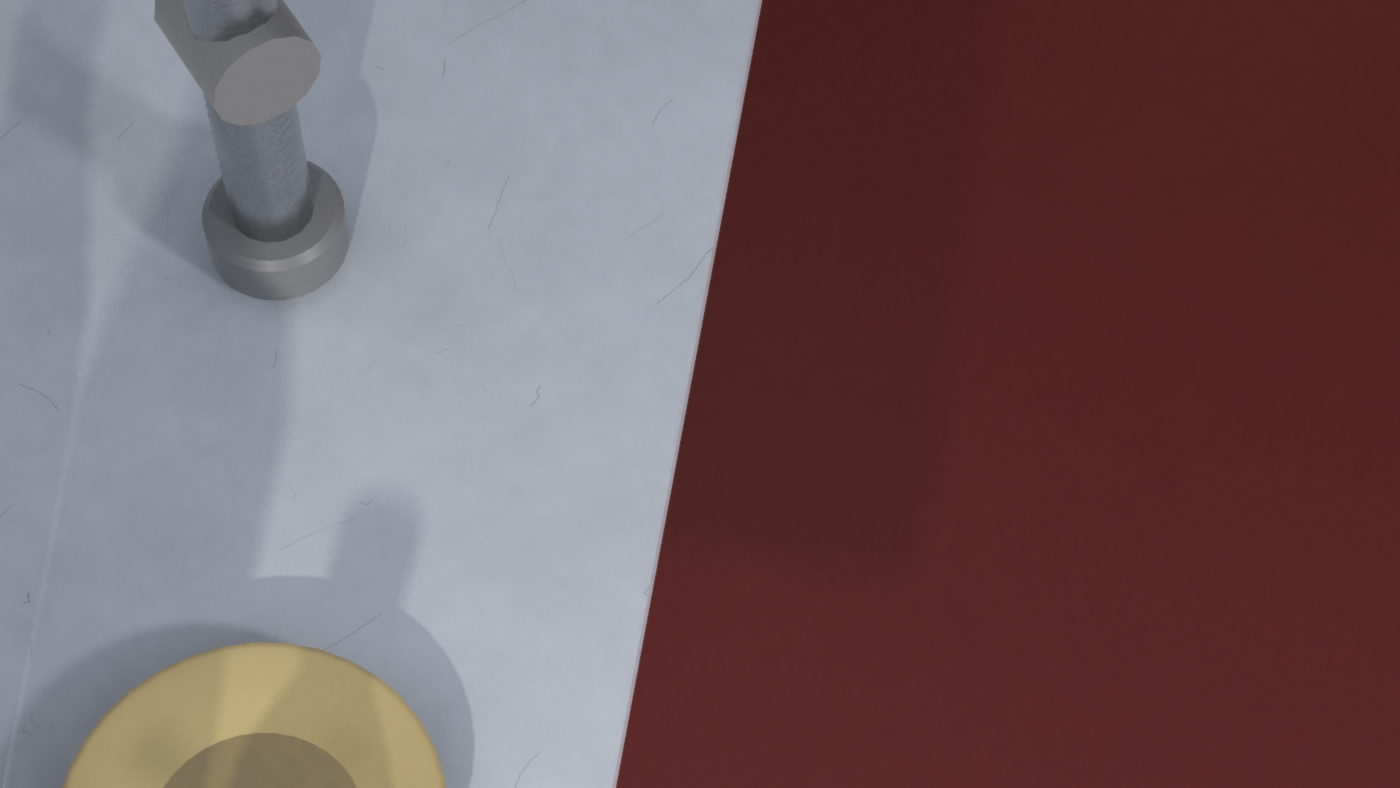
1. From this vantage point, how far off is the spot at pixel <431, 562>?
~1.21 metres.
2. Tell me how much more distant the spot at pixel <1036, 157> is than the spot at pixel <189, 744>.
~1.20 metres.
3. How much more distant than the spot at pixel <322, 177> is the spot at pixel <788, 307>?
~0.98 metres.
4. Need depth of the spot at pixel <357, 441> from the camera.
~1.24 metres.
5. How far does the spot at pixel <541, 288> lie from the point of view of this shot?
~1.29 metres.
